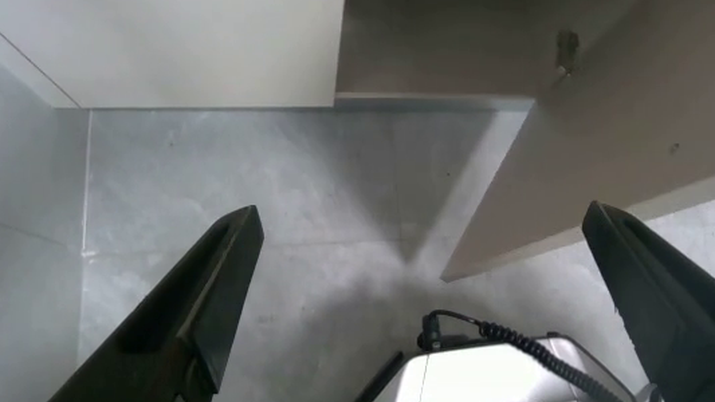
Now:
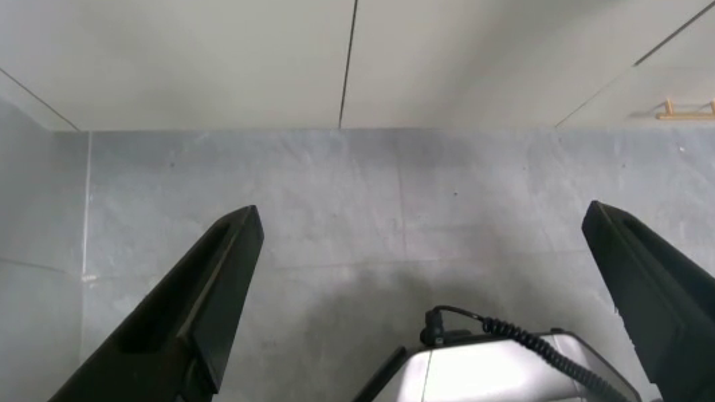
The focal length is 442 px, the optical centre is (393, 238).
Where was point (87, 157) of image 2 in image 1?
[88, 136]
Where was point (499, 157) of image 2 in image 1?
[492, 139]
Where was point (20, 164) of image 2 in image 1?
[23, 135]
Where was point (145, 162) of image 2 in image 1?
[144, 142]
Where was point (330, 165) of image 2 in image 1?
[326, 146]
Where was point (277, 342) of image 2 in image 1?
[274, 318]
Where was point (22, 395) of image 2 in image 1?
[23, 363]
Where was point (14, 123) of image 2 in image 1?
[17, 95]
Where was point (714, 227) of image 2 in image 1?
[703, 208]
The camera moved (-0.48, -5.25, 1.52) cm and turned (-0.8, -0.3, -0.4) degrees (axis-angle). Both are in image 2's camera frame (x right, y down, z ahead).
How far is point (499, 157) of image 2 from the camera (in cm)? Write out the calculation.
Same point in image 1: (492, 139)
Lens distortion: small
With the camera's turn undone = (492, 139) rotated by (0.8, 0.3, 0.4) degrees = (495, 133)
Shift in y = 133 − 157 = -24 px
Pixels from centre = 133 − 238 = -105 px
Depth = (focal length × move down − pixels from centre × move ahead) / shift = (442 × (-5.25) − (-105) × 1.52) / (-24) = (-2320.5 − (-159.6)) / (-24) = -2160.9 / (-24) = 90.0 cm
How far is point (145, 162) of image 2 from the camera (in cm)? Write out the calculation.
Same point in image 1: (144, 142)
Lens distortion: small
With the camera's turn undone = (144, 142) rotated by (0.8, 0.3, 0.4) degrees = (147, 134)
Shift in y = 134 − 162 = -28 px
Pixels from centre = 134 − 238 = -104 px
Depth = (focal length × move down − pixels from centre × move ahead) / shift = (442 × (-5.25) − (-104) × 1.52) / (-28) = (-2320.5 − (-158.08)) / (-28) = -2162.42 / (-28) = 77.2 cm
